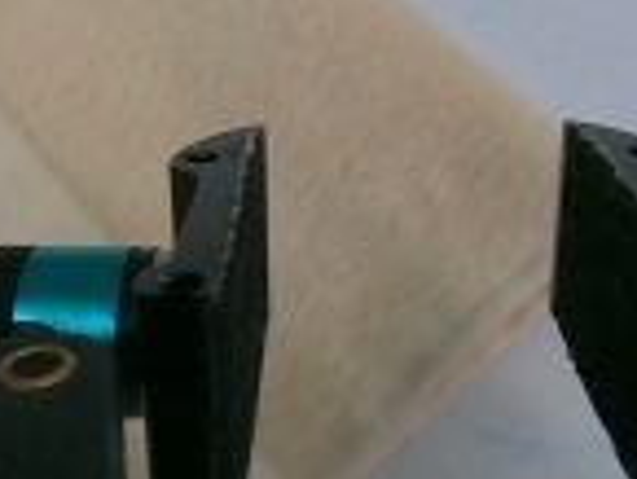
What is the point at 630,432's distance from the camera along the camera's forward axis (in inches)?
3.48

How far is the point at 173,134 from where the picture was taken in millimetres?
167

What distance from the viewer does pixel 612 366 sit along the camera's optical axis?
92mm

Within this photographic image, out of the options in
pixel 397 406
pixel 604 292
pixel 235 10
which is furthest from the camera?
pixel 235 10

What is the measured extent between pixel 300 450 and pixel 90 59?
0.264 feet

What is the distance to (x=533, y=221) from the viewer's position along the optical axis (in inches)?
6.25

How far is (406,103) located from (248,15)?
0.035m

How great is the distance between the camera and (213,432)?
0.251 ft

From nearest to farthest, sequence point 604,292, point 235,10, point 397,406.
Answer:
1. point 604,292
2. point 397,406
3. point 235,10

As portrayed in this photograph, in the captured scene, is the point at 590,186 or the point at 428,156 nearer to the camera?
the point at 590,186

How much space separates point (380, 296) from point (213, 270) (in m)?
0.080

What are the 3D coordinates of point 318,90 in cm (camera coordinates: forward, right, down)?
(16.9, 0.0, -2.7)

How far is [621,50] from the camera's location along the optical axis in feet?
0.557

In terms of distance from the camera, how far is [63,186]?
0.540 feet

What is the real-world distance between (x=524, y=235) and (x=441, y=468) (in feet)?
0.132

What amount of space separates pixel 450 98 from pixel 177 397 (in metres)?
0.105

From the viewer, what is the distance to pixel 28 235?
0.530ft

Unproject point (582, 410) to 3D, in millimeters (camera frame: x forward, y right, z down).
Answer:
(148, 40, 26)

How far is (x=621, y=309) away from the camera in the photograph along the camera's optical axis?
0.295 ft

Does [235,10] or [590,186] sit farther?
[235,10]

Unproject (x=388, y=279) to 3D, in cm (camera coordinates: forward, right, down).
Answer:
(15.6, 1.1, 0.6)
